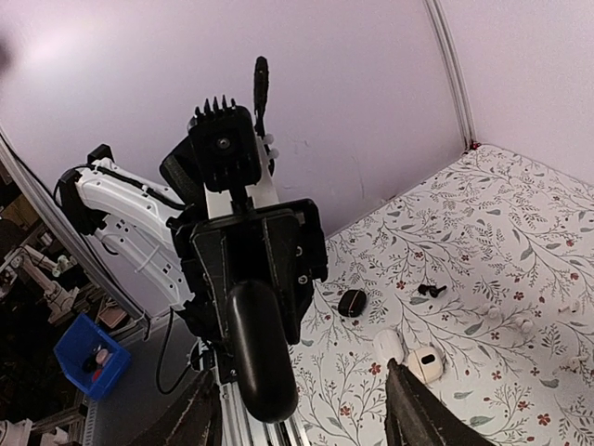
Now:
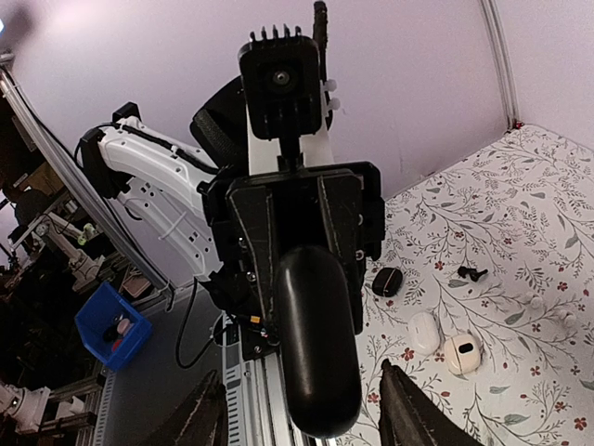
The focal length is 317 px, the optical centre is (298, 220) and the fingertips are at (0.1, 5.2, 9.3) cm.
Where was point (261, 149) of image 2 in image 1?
[215, 197]
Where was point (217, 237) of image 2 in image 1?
[186, 272]
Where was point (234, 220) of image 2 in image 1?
[197, 259]
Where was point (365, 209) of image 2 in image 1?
[306, 241]
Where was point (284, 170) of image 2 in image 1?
[237, 213]
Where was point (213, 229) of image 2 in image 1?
[182, 265]
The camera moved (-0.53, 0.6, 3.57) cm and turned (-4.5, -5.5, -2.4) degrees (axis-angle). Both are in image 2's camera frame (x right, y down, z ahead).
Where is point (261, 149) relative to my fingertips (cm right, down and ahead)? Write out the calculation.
Same point in image 1: (215, 197)
Lens distortion: small
Without the rotation = (215, 197) rotated by (4.5, 5.5, 2.4) degrees = (248, 170)
Parallax in y = 170 - 149 = 21 px
Pixels from centre = 170 - 220 = -50 px
Depth = (focal length * move down - pixels from centre * move ahead) / parallax = (317 * 0.6 - (-50) * 3.57) / 21 = (190.2 - (-178.5)) / 21 = 368.7 / 21 = 17.6 cm
Right of the camera = (x - centre x) * depth / focal length = (261 - 298) * 17.6 / 317 = -2.1 cm
Down from the camera = (y - centre y) * depth / focal length = (149 - 220) * 17.6 / 317 = -3.9 cm
From the fingertips = (right, down, depth) - fingertips = (-2.1, -3.9, 17.6) - (0.1, 5.2, 9.3) = (-2.2, -9.1, 8.3) cm
Between the fingers? no
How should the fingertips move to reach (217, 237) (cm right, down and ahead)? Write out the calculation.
Same point in image 1: (186, 272)
Lens distortion: small
Without the rotation = (186, 272) rotated by (4.5, 5.5, 2.4) degrees = (219, 242)
Parallax in y = 242 - 237 = 5 px, too small to triangulate
Estimated depth ~ 18.4 cm
Right of the camera = (x - centre x) * depth / focal length = (217 - 298) * 18.4 / 317 = -4.7 cm
Down from the camera = (y - centre y) * depth / focal length = (237 - 220) * 18.4 / 317 = 1.0 cm
From the fingertips = (right, down, depth) - fingertips = (-4.7, 1.0, 18.4) - (0.1, 5.2, 9.3) = (-4.8, -4.2, 9.1) cm
Between the fingers? no
